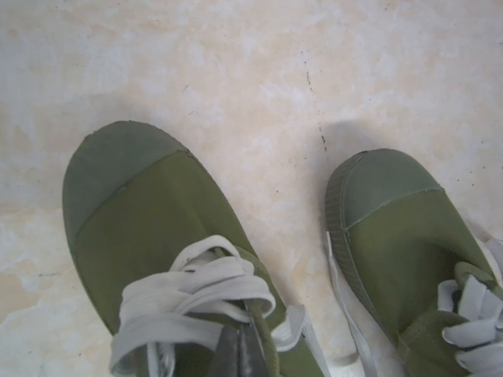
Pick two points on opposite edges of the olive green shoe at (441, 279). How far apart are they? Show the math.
Real size ≈ 9.2 cm
Endpoints: (377, 322), (483, 253)
Apparent size = √((483 - 377)² + (322 - 253)²) = 126 px
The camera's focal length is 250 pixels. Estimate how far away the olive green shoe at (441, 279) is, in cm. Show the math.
Depth = focal length · real size / apparent size = 250 · 9.2 / 126 = 18.3 cm
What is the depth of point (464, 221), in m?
0.231
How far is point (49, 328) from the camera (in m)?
0.166
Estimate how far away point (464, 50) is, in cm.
24.9
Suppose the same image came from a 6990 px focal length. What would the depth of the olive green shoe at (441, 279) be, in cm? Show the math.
Depth = focal length · real size / apparent size = 6990 · 9.2 / 126 = 510.4 cm
